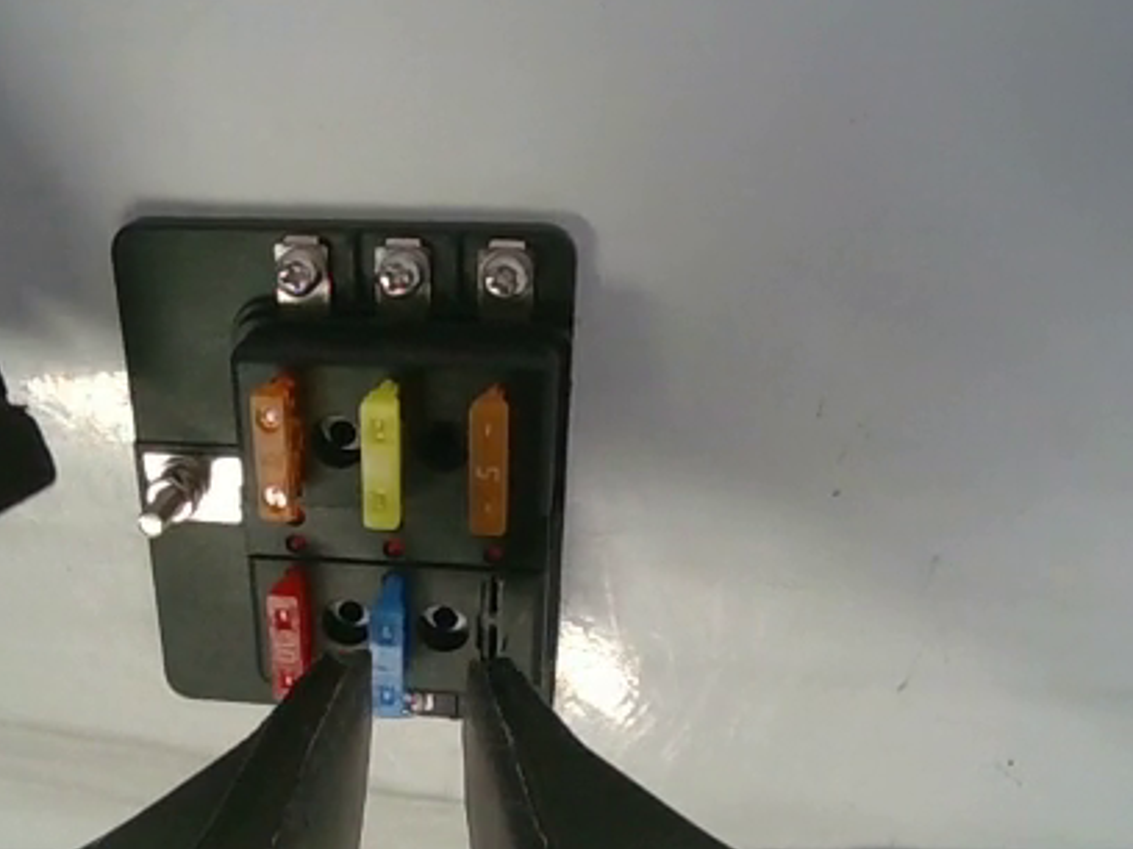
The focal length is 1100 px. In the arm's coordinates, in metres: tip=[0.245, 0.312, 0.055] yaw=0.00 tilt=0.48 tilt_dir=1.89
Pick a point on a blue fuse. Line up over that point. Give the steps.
Blue fuse: pixel (387, 628)
Going straight down, the gripper lands at: (415, 620)
Gap right in the image: about -0.003 m
Gap up in the image: about 0.001 m
Image right, in the arm's axes = (cos(yaw), sin(yaw)) = (cos(0.00), sin(0.00)) = (1.000, 0.000)
Image up, in the arm's axes = (-sin(yaw), cos(yaw)) = (0.000, 1.000)
Move = gap right * image right + gap up * image up = -0.003 * (1.000, 0.000) + 0.001 * (0.000, 1.000) = (-0.003, 0.001) m
New position = tip + move = (0.245, 0.312) + (-0.003, 0.001) = (0.242, 0.313) m
Length of the move = sqrt((-0.003)^2 + 0.001^2) = 0.003 m
Lined up already (within 0.02 m)? 0.003 < 0.02, so yes
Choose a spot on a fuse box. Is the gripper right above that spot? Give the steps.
Fuse box: pixel (351, 387)
Going straight down, the gripper lands at: (415, 620)
Gap right in the image: about -0.009 m
Gap up in the image: about 0.035 m
Image right, in the arm's axes = (cos(yaw), sin(yaw)) = (cos(0.00), sin(0.00)) = (1.000, 0.000)
Image up, in the arm's axes = (-sin(yaw), cos(yaw)) = (0.000, 1.000)
Move = gap right * image right + gap up * image up = -0.009 * (1.000, 0.000) + 0.035 * (0.000, 1.000) = (-0.009, 0.035) m
New position = tip + move = (0.245, 0.312) + (-0.009, 0.035) = (0.236, 0.347) m
Length of the move = sqrt((-0.009)^2 + 0.035^2) = 0.036 m
Lined up (within 0.02 m)? 0.036 >= 0.02, so no
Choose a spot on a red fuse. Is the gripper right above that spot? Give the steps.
Red fuse: pixel (290, 600)
Going straight down, the gripper lands at: (415, 620)
Gap right in the image: about -0.019 m
Gap up in the image: about 0.002 m
Image right, in the arm's axes = (cos(yaw), sin(yaw)) = (cos(0.00), sin(0.00)) = (1.000, 0.000)
Image up, in the arm's axes = (-sin(yaw), cos(yaw)) = (0.000, 1.000)
Move = gap right * image right + gap up * image up = -0.019 * (1.000, 0.000) + 0.002 * (0.000, 1.000) = (-0.019, 0.002) m
New position = tip + move = (0.245, 0.312) + (-0.019, 0.002) = (0.226, 0.314) m
Length of the move = sqrt((-0.019)^2 + 0.002^2) = 0.019 m
Lined up (within 0.02 m)? 0.019 < 0.02, so yes
